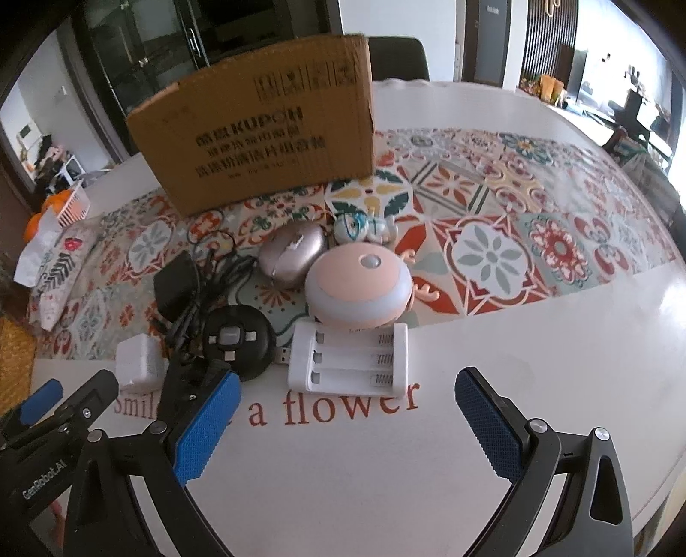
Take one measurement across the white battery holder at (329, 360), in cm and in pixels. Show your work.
Actual size ≈ 7.3 cm
Edge pixels: (290, 356), (408, 360)
Apparent size = √((408 − 290)² + (360 − 356)²) = 118 px
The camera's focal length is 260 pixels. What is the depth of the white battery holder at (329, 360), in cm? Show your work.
Distance from the camera = focal length × actual size ÷ apparent size = 260 × 7.3 ÷ 118 = 16.1 cm
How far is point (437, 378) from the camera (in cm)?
16.0
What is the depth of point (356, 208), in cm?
24.1
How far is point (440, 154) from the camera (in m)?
0.281
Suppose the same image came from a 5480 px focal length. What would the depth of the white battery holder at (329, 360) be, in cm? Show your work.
Distance from the camera = focal length × actual size ÷ apparent size = 5480 × 7.3 ÷ 118 = 339.0 cm
